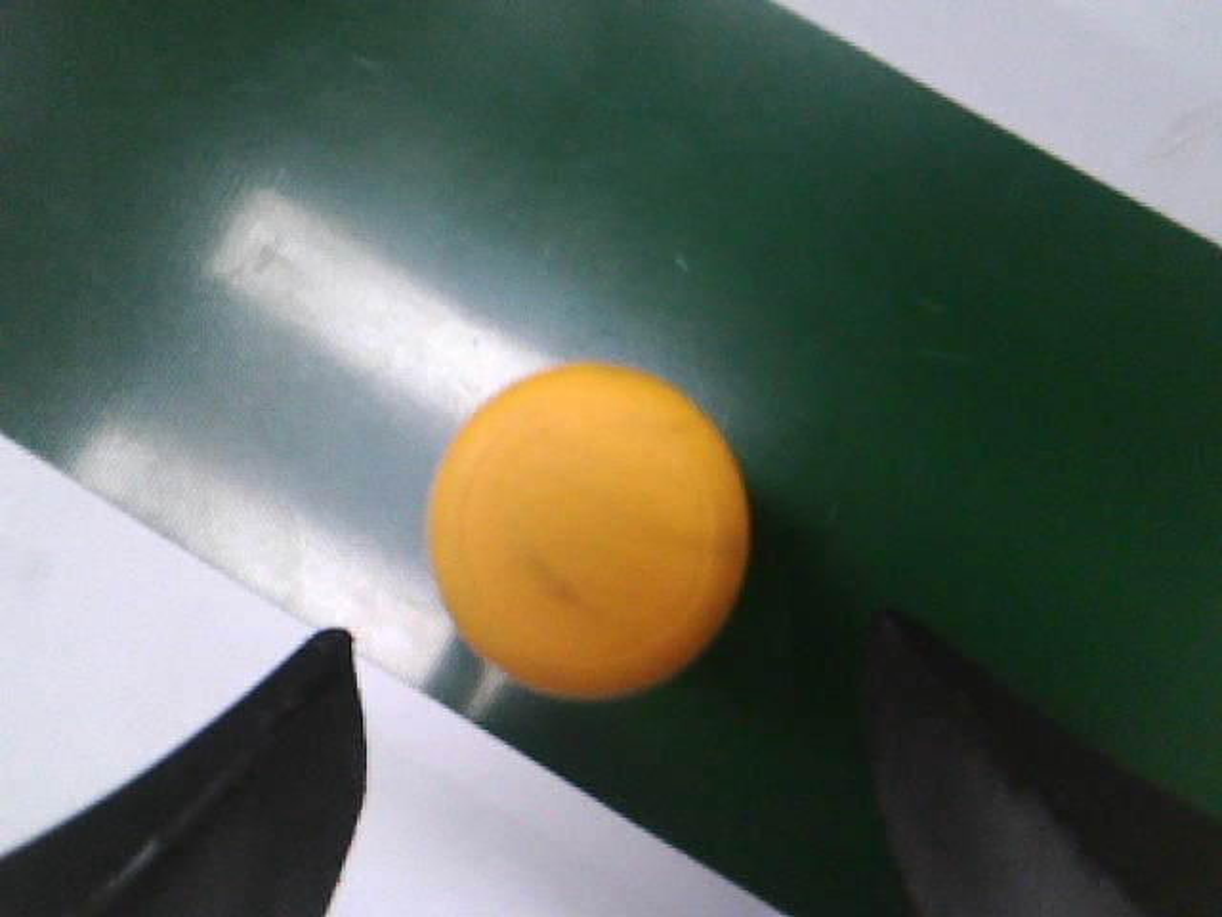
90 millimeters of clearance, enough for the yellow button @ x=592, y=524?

Yep

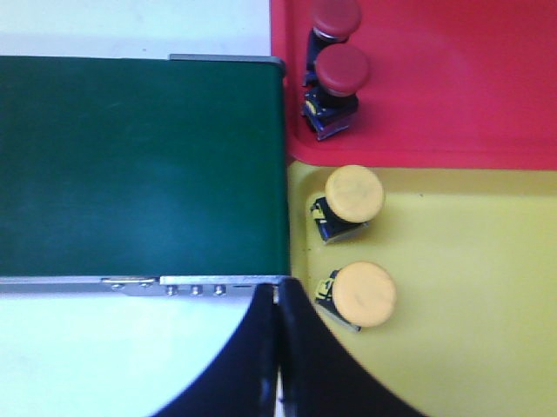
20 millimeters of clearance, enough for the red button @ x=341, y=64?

Nope

